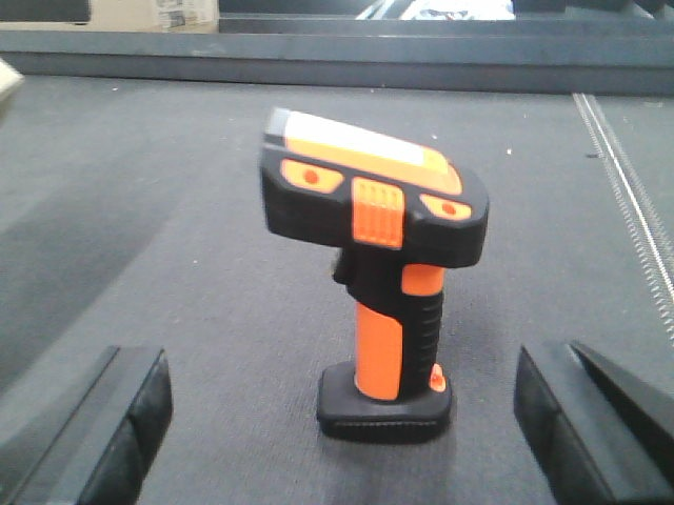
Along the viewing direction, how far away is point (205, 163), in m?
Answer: It's 0.629 m away.
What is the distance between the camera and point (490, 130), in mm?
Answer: Its depth is about 664 mm.
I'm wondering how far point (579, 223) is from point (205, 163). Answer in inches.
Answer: ~16.3 in
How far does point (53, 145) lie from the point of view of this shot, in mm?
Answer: About 700 mm from the camera.
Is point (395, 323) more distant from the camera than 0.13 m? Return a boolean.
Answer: true
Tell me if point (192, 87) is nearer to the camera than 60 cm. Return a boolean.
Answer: false
